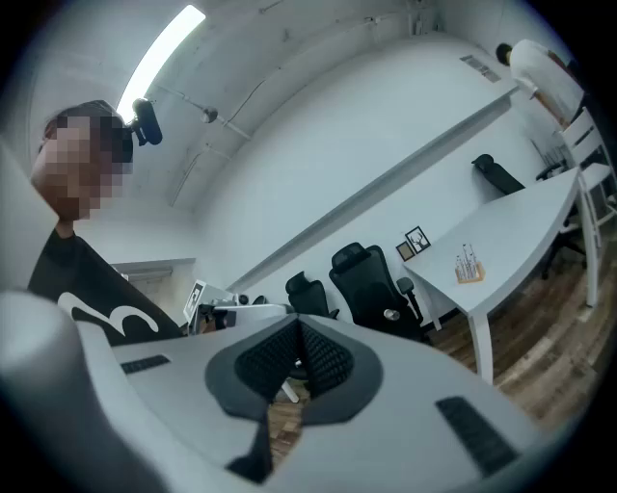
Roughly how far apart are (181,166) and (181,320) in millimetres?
3411

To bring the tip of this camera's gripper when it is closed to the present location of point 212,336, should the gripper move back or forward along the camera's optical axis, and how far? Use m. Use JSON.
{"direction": "back", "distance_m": 0.040}

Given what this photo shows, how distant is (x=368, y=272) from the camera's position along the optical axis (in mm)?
1123

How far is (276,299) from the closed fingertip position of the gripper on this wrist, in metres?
1.685

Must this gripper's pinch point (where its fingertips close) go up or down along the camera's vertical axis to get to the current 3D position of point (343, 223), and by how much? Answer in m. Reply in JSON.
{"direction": "up", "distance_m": 0.261}

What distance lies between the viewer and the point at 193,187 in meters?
1.791

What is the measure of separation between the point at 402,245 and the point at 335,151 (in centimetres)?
103.1

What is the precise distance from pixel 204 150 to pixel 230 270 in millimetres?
1522

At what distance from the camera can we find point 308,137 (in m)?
1.286

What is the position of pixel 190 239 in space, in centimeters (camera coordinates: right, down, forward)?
(-172.4, -10.5, 189.2)

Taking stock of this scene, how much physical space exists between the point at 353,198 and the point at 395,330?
1.092 m

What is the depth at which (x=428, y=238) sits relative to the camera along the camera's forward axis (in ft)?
3.356

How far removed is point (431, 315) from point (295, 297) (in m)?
1.329

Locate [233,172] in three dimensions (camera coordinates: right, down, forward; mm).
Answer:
(-929, -975, 1710)

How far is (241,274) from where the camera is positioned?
5.508ft

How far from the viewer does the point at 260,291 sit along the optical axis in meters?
1.744

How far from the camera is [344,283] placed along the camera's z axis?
48.28 inches

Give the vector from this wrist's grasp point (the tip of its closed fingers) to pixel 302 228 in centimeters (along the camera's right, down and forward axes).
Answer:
(-0.9, -21.5, 123.5)

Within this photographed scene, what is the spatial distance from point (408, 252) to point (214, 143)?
2443 millimetres

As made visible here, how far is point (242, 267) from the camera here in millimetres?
1664

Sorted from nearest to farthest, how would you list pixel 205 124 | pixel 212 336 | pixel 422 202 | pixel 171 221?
1. pixel 212 336
2. pixel 422 202
3. pixel 205 124
4. pixel 171 221

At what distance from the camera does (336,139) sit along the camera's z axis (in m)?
1.175

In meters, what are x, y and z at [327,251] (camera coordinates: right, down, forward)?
(0.226, 0.055, 1.397)

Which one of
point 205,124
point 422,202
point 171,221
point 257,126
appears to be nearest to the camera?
point 422,202

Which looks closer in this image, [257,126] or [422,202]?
[422,202]

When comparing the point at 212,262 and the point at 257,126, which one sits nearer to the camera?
the point at 257,126
